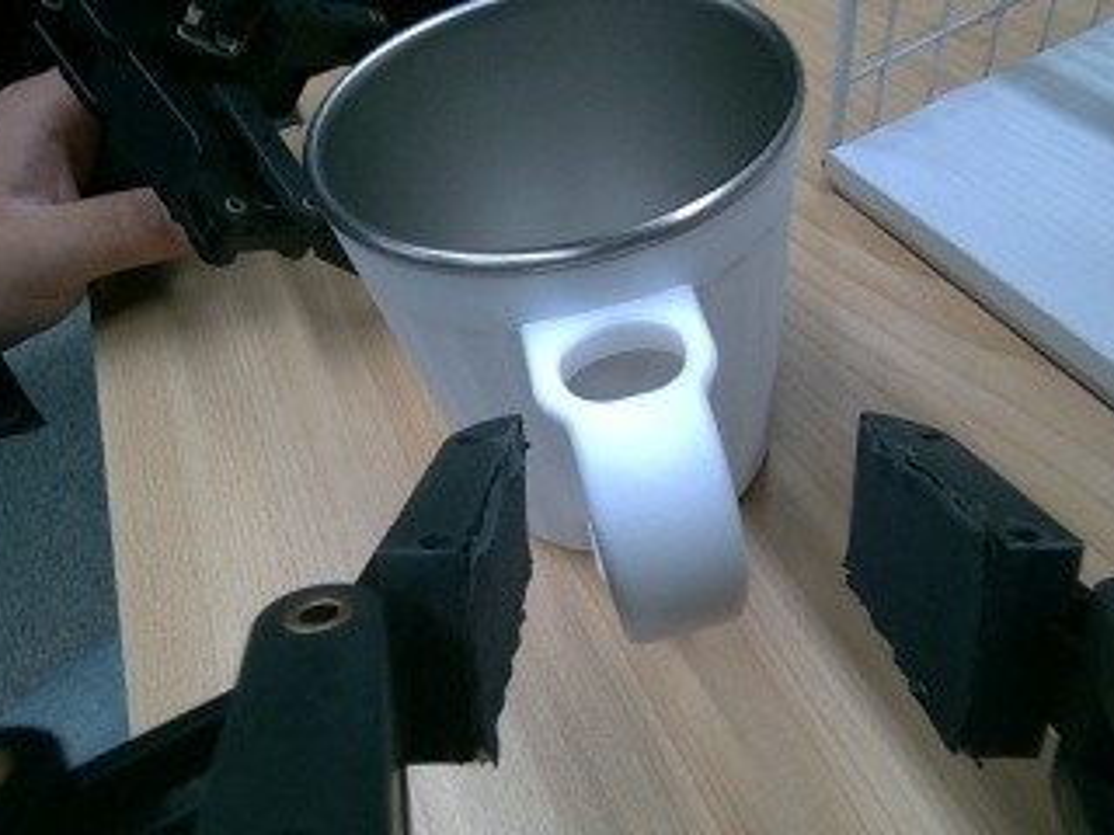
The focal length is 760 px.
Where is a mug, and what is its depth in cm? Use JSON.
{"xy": [551, 144], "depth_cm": 16.7}
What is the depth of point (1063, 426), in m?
0.20
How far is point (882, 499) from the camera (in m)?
0.09
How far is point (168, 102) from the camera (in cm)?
19.9
